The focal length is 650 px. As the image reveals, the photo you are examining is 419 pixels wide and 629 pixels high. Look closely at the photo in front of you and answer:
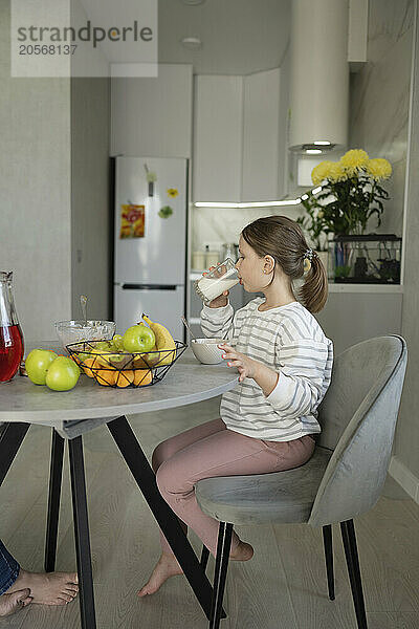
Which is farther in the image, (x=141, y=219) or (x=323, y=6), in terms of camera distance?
(x=141, y=219)

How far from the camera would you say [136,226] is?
5.42 metres

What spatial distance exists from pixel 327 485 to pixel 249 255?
0.66 metres

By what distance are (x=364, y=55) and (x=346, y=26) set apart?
0.20 metres

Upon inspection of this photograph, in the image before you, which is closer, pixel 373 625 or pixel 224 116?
pixel 373 625

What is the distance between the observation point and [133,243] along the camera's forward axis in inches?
214

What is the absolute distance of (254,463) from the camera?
1.61 meters

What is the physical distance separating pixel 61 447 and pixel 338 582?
94cm

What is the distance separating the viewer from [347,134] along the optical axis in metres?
4.05

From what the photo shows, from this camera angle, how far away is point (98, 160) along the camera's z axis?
5055 millimetres

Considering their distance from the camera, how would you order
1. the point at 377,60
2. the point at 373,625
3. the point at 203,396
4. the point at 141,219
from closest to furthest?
the point at 203,396 → the point at 373,625 → the point at 377,60 → the point at 141,219

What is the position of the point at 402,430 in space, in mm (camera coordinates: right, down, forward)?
(850, 509, 2867)

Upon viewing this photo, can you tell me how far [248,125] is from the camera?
223 inches

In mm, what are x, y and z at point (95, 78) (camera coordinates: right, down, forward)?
(-850, -1766, 4875)

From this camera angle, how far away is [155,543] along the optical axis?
222 cm

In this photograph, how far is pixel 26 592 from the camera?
5.99ft

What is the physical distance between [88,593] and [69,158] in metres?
3.10

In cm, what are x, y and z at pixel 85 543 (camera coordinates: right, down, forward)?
(-28, 52, 148)

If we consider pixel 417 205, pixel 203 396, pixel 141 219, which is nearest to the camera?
pixel 203 396

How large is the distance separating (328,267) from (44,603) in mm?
2147

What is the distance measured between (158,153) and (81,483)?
14.8 ft

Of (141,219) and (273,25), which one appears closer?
(273,25)

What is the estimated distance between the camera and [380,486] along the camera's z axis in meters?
1.55
